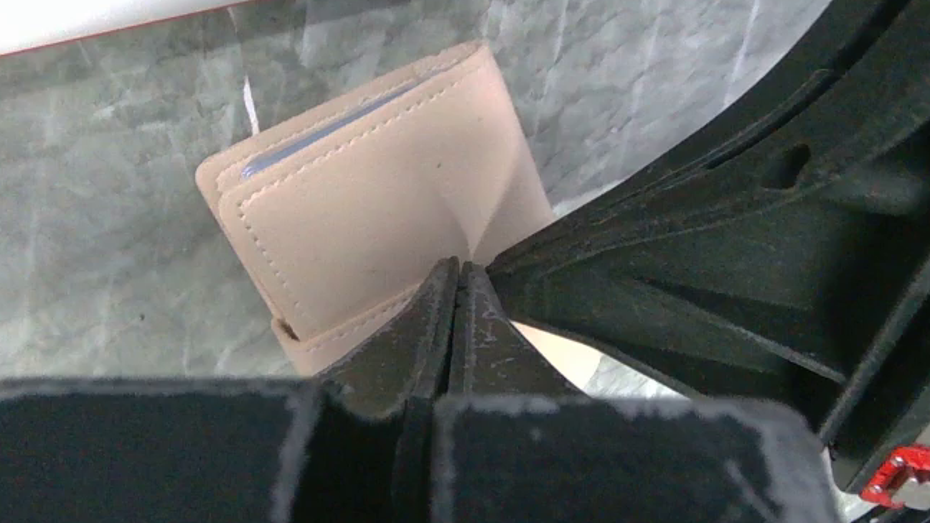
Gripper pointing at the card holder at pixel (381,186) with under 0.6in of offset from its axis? no
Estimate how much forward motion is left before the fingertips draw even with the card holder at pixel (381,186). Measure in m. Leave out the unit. 0.012
